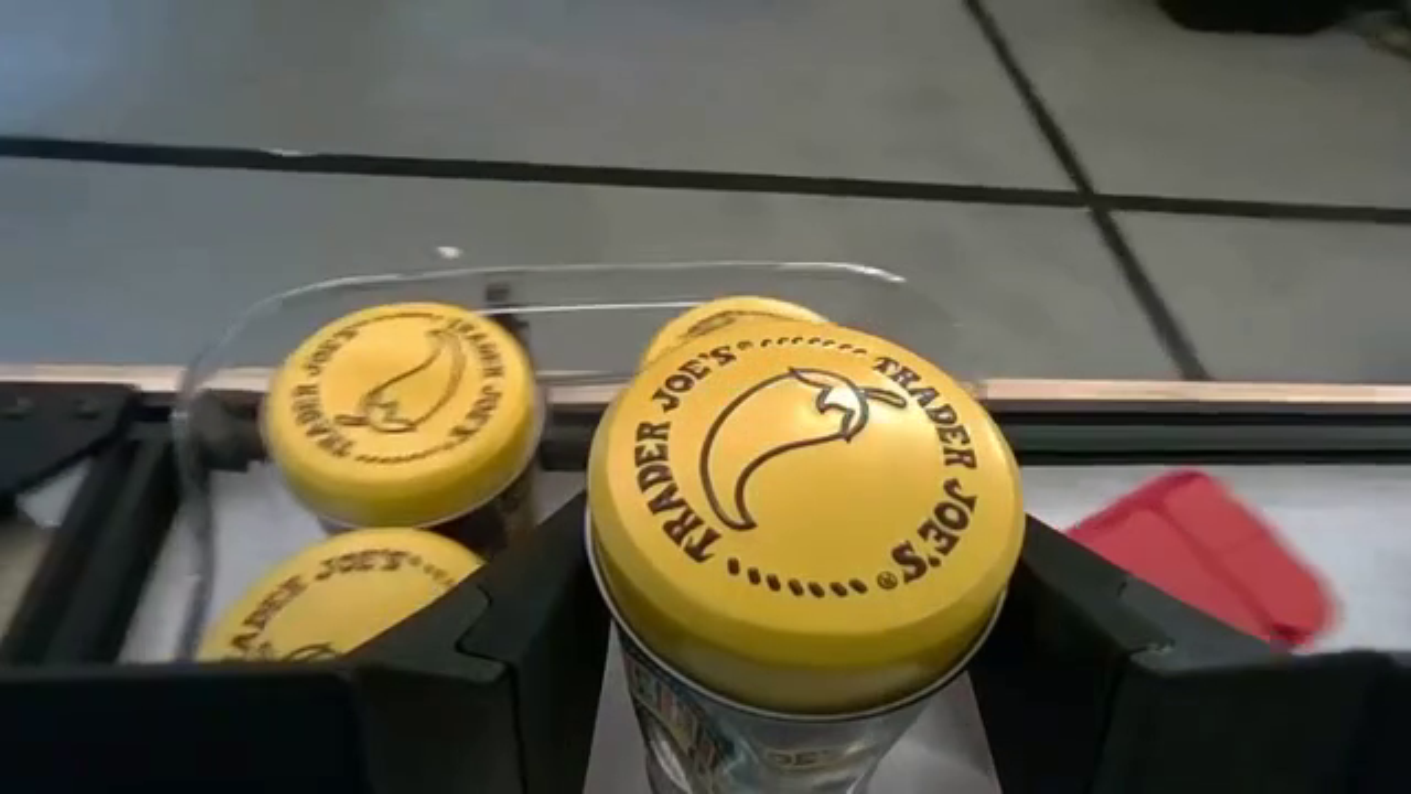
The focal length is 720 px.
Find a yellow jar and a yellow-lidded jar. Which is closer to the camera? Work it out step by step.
Yellow jar: pixel (805, 506), depth ≈ 7.3 cm
Yellow-lidded jar: pixel (404, 411), depth ≈ 13.2 cm
Compare the depths: 7.3 < 13.2
Answer: yellow jar
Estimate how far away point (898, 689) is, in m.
0.07
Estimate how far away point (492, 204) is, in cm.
164.5
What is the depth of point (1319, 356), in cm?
162.9
